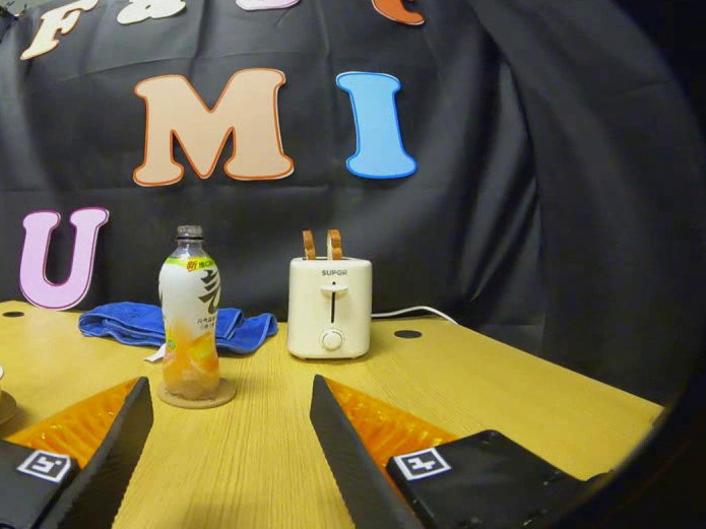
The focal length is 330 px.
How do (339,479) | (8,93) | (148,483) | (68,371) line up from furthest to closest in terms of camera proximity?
(8,93) > (68,371) > (148,483) > (339,479)

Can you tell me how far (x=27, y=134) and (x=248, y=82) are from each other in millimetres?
673

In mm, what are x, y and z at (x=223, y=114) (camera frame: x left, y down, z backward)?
(253, -369, -585)

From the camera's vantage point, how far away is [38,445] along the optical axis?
0.049 metres

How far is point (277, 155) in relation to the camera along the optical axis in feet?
2.097

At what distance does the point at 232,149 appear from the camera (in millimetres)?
610

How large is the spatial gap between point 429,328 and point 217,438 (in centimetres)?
50.0

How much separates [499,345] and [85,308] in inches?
34.81

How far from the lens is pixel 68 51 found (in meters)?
0.457

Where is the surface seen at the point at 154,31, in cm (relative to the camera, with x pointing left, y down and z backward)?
(44.5, -70.7, -52.2)

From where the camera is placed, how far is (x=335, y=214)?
2.296 ft

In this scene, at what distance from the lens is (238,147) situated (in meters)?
0.610

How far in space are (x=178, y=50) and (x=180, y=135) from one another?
29.4cm

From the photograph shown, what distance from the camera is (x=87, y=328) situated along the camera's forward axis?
41.6 centimetres

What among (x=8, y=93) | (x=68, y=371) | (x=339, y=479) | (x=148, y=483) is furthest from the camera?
(x=8, y=93)

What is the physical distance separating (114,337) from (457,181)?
0.809 meters

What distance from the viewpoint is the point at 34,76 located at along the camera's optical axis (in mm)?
443

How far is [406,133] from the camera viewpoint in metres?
0.702

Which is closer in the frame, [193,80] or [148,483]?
[148,483]

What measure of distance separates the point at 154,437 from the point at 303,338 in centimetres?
26.6

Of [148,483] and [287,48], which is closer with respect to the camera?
[148,483]

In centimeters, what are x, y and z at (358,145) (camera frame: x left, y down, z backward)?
(-2.6, -29.2, -67.9)
